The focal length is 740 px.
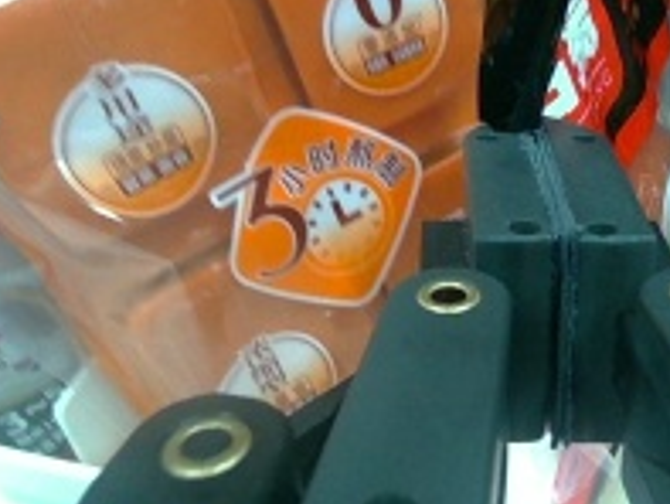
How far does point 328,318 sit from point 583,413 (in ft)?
0.432

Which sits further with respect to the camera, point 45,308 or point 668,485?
point 45,308

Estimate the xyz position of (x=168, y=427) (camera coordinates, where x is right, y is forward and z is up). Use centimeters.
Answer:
(-1.4, 6.7, -1.5)

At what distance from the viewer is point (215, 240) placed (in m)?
0.196

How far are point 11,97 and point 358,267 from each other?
3.75 inches

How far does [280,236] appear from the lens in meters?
0.202

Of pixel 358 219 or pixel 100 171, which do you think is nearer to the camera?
pixel 100 171

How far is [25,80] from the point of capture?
16.6cm

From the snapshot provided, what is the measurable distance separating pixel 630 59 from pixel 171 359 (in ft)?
0.450

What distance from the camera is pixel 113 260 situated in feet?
0.628

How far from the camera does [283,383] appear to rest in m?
0.216

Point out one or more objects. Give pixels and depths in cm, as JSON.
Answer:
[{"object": "small black-and-red sauce packet", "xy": [613, 5], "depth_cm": 13.9}]

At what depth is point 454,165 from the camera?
22.0 centimetres

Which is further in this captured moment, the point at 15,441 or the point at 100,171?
the point at 15,441

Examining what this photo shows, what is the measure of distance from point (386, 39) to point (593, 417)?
13.2 cm

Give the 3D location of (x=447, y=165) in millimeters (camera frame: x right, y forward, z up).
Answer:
(34, 219, 26)

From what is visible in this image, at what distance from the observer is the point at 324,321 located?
216mm

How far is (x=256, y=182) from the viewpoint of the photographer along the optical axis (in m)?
0.195
